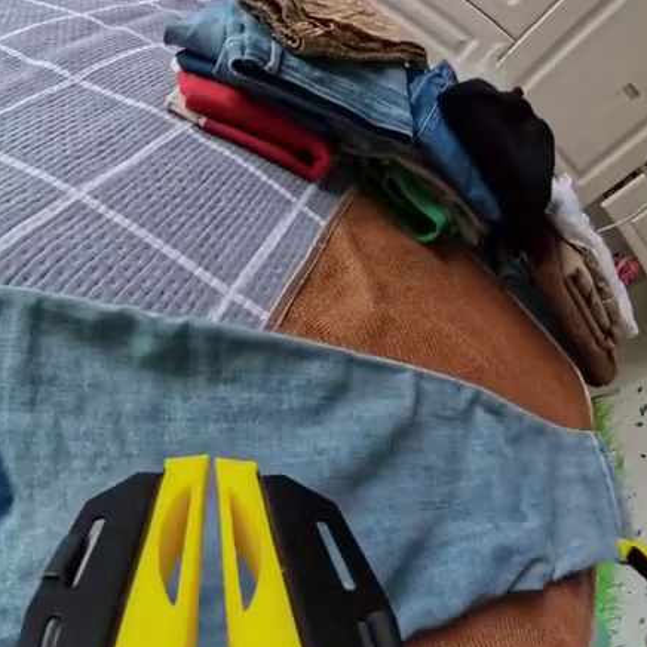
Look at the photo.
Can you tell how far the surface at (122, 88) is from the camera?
0.653 metres
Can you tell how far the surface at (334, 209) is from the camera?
0.743 metres
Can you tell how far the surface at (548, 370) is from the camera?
0.969 metres
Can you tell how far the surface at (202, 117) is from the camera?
0.673 metres
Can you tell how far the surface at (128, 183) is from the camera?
0.520 metres
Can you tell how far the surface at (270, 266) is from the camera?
0.572 metres
